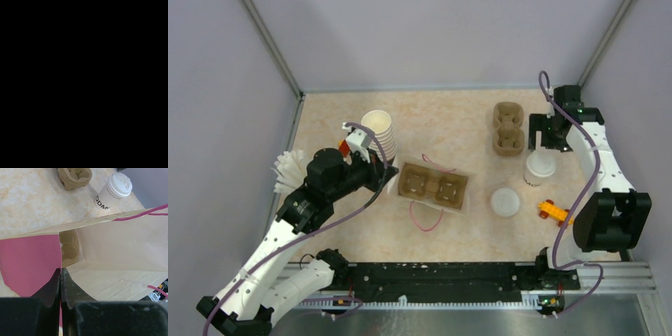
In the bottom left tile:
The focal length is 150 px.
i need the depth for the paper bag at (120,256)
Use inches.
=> about 13.3 inches
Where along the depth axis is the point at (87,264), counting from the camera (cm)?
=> about 39.6 centimeters
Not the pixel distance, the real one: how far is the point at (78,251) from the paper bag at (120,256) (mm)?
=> about 134 millimeters
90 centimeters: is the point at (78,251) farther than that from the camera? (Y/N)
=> N
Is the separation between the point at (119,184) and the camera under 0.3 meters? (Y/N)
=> N
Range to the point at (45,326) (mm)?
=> about 44 millimeters
